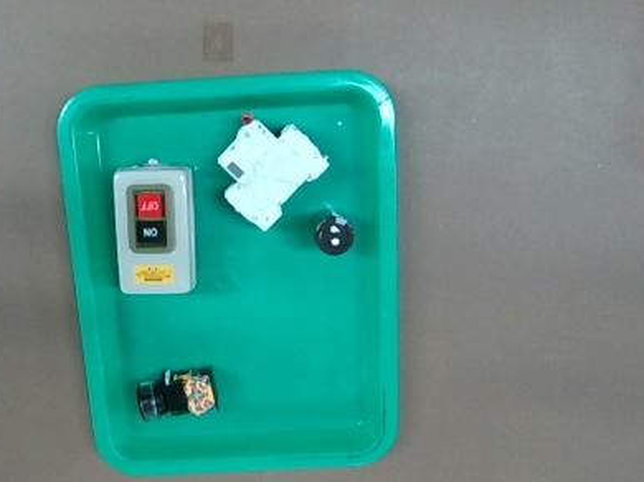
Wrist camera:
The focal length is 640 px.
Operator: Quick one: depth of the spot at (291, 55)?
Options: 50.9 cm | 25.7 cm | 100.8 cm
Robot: 50.9 cm
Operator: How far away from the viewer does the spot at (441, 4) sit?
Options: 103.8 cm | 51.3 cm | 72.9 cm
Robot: 51.3 cm
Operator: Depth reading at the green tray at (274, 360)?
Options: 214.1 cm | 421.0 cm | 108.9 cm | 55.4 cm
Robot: 55.4 cm
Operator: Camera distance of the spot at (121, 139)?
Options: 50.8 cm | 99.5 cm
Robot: 50.8 cm
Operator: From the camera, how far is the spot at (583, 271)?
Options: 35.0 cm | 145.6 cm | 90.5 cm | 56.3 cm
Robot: 56.3 cm
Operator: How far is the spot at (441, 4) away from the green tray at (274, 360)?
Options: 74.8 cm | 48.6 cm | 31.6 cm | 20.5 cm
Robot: 31.6 cm
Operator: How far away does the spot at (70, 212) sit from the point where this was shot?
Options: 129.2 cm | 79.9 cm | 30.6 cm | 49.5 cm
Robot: 49.5 cm
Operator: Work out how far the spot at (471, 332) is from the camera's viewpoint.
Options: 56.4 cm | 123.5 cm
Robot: 56.4 cm
